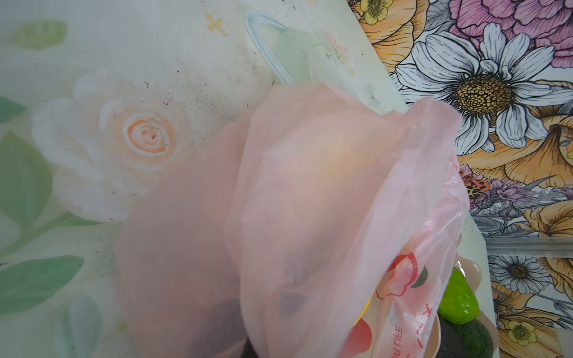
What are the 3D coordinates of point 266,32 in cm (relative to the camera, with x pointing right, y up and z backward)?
(-2.5, 16.8, -26.5)

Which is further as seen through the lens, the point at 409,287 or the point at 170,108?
the point at 409,287

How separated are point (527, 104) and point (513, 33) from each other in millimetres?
152

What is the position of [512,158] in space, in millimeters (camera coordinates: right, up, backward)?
(549, 47, -565)

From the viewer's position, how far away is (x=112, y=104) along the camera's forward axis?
0.472 feet

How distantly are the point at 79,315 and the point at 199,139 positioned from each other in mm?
127

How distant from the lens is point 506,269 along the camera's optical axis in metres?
0.76

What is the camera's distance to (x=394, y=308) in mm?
243

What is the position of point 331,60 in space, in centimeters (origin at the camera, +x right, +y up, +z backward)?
(7.1, 17.8, -35.4)

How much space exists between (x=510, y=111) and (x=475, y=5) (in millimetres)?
232

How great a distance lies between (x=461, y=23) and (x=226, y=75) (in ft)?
1.51

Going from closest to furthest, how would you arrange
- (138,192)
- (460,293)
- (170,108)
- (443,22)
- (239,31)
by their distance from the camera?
(138,192) → (170,108) → (239,31) → (460,293) → (443,22)

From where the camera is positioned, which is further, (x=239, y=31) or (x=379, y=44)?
(x=379, y=44)

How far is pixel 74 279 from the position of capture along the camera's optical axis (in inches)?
4.58

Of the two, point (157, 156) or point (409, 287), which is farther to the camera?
point (409, 287)

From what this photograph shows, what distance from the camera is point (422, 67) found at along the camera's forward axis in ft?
1.59

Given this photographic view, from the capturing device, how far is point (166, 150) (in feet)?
0.53

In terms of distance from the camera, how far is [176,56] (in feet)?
0.60

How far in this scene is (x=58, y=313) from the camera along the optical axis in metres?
0.11

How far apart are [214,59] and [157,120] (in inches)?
3.35

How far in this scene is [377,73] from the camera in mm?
471

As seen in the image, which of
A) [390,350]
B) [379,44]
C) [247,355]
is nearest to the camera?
[247,355]

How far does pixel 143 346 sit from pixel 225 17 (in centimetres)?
27.3
